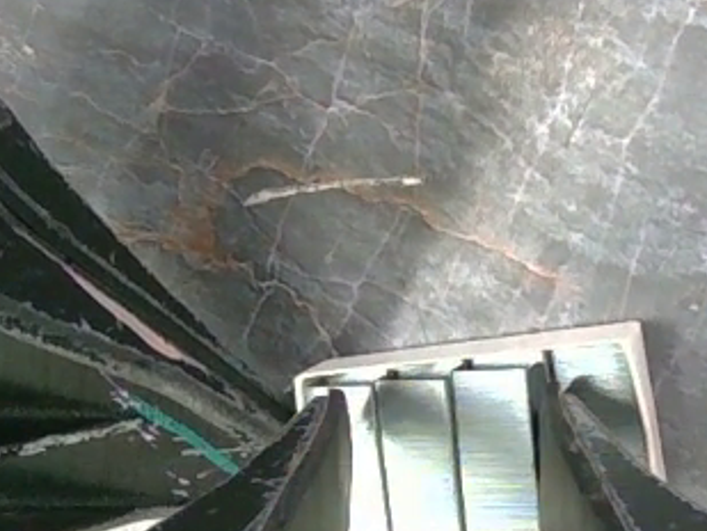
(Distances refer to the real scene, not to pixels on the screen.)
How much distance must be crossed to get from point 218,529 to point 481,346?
76 mm

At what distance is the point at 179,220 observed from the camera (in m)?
0.184

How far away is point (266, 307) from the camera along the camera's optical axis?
0.179 meters

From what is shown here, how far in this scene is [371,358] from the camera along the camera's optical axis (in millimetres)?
169

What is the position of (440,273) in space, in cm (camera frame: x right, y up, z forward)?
(1.5, -0.1, 16.4)

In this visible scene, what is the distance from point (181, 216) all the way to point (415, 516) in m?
0.069

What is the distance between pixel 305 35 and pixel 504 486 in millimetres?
82

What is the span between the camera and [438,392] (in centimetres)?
15.6

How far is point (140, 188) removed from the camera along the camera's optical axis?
187mm

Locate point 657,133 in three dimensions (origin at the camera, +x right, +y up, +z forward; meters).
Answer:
(0.046, 0.020, 0.146)

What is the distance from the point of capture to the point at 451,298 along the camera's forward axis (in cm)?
16.3

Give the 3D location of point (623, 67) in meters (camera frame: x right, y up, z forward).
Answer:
(0.041, 0.030, 0.147)

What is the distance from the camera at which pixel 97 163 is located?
190 millimetres

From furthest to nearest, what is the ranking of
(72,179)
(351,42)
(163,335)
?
(72,179) → (351,42) → (163,335)

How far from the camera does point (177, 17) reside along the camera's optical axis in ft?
0.589

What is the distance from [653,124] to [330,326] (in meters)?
0.064

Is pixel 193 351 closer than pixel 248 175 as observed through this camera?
Yes

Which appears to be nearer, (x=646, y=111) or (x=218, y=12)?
(x=646, y=111)

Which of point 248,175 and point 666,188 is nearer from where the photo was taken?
point 666,188

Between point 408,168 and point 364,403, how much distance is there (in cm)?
3.9

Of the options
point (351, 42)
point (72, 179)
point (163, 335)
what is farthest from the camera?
point (72, 179)

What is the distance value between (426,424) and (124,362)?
49 mm

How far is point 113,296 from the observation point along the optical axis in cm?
13.8
